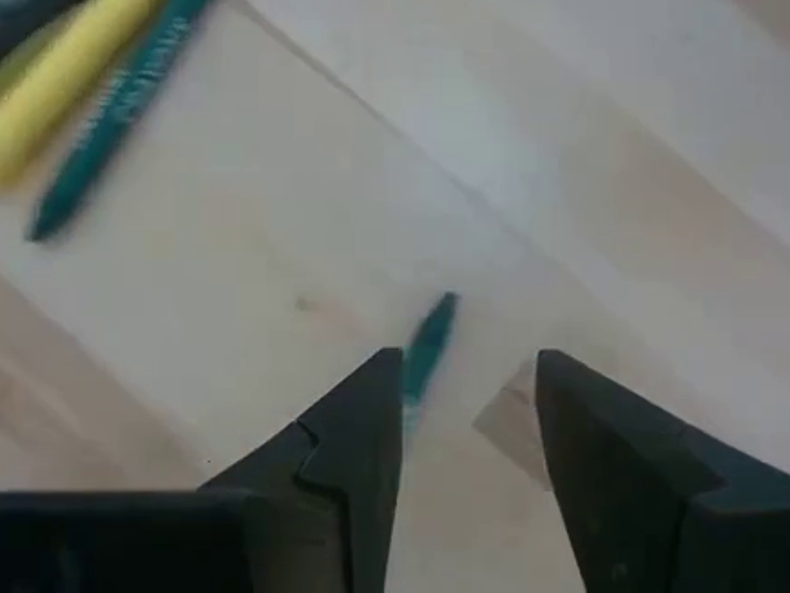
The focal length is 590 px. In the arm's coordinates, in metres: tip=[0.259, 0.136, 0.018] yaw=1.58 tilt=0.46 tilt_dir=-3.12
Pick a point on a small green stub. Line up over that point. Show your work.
Small green stub: pixel (428, 343)
Going straight down, the gripper lands at: (460, 363)
Offset right in the image ≈ -0.007 m
Offset up in the image ≈ 0.005 m
Image right, in the arm's axes = (cos(yaw), sin(yaw)) = (cos(1.58), sin(1.58)) = (-0.009, 1.000)
Image up, in the arm's axes = (-sin(yaw), cos(yaw)) = (-1.000, -0.009)
Move = offset right × image right + offset up × image up = -0.007 × (-0.009, 1.000) + 0.005 × (-1.000, -0.009) = (-0.005, -0.007) m
Target = tip + move = (0.259, 0.136) + (-0.005, -0.007) = (0.254, 0.129) m
Distance to move = √((-0.005)² + (-0.007)²) = 0.009 m
Lined up to begin with (within 0.02 m)? 0.009 < 0.02, so yes
